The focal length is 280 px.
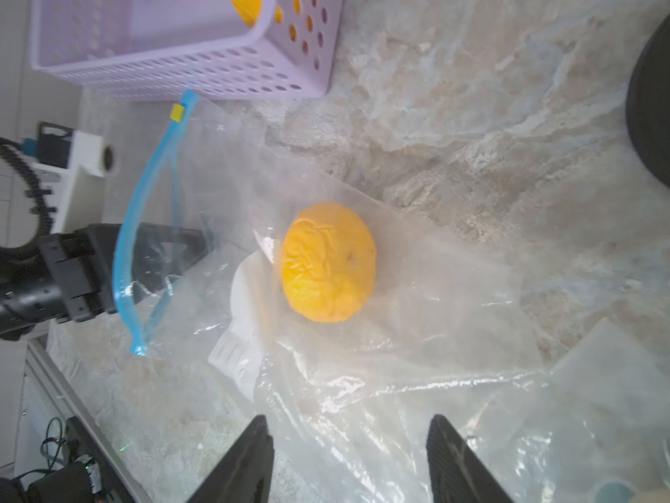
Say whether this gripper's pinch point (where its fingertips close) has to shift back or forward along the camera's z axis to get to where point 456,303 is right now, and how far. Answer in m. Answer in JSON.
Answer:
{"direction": "forward", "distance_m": 0.095}

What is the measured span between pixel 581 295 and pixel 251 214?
265mm

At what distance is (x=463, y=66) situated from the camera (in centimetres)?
19.1

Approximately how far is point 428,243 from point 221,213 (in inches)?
8.57

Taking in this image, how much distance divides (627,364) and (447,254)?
109 mm

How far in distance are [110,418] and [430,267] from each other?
51.4 cm

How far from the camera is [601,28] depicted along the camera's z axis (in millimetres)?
155

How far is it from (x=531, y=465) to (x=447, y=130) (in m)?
0.21

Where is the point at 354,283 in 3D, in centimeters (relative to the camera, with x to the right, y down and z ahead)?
(1.3, 2.0, 18.1)

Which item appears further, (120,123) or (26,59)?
(26,59)

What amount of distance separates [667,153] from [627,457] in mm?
148

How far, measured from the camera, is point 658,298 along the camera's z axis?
5.43 inches

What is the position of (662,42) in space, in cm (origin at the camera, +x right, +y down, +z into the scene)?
(15.6, -9.3, 13.3)

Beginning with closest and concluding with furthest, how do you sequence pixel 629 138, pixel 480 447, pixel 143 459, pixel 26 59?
pixel 629 138 → pixel 480 447 → pixel 143 459 → pixel 26 59

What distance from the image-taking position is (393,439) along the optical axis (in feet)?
0.68

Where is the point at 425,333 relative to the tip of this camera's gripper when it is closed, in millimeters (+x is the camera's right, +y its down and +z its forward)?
(60, 0, 105)

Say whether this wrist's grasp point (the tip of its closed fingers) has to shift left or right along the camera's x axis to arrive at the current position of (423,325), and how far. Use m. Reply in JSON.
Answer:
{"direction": "right", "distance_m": 0.059}

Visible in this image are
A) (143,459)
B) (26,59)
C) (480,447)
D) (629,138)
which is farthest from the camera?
(26,59)

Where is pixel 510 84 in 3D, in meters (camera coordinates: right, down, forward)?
(0.110, -0.097, 0.176)

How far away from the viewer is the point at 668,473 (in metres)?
0.13

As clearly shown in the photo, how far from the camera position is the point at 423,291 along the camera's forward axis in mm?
199

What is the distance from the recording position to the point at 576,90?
159 mm

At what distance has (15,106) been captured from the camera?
1.562 feet

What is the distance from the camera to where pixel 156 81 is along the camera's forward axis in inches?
11.08

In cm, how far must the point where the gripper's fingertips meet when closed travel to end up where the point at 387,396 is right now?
13.2

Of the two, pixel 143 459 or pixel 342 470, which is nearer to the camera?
pixel 342 470

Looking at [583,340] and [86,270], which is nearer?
[583,340]
